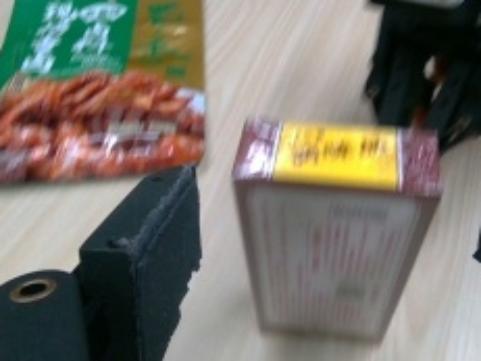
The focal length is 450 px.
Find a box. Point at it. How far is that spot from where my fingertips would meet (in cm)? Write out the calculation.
Where the fingertips would meet: pixel (342, 192), depth ≈ 11.2 cm
Box: pixel (336, 182), depth ≈ 14.4 cm
Forward = object depth - fingertip depth = 14.4 - 11.2 = 3.2 cm
Right of the fingertips ≈ 0.1 cm
Down from the fingertips ≈ -0.1 cm
Straight-line distance = √(forward² + right² + down²) = √(3.2² + 0.1² + (-0.1)²) = 3.2 cm
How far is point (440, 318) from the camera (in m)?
0.222
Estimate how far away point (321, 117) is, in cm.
31.7
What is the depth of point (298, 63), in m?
0.359
